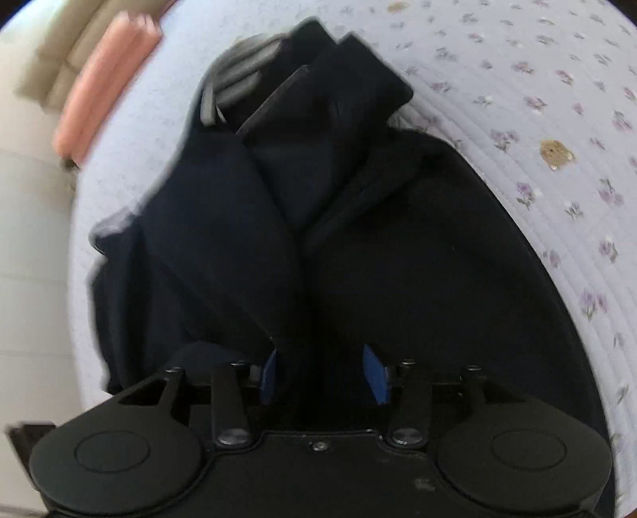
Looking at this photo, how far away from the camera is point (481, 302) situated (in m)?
0.119

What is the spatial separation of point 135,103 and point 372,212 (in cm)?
76.5

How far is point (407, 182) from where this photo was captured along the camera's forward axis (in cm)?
16.3

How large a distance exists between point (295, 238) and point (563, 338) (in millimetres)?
153

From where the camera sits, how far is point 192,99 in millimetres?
339

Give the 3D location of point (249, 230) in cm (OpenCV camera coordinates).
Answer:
(-4.2, -2.8, 16.2)

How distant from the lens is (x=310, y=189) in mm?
159

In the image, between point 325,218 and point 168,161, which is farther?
point 168,161

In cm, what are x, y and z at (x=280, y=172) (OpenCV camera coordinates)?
(-2.7, -6.5, 17.0)

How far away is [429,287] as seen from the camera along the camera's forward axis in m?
0.131

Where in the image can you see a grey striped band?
(239, 79)

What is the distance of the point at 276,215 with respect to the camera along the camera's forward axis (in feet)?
0.528

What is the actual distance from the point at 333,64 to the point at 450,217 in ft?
0.375

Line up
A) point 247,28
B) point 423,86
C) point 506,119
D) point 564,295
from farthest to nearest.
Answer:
point 247,28, point 423,86, point 506,119, point 564,295

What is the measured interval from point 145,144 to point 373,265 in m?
0.479

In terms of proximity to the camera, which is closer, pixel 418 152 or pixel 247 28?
pixel 418 152

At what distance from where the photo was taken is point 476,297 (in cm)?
12.1

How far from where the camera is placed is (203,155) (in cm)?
19.4
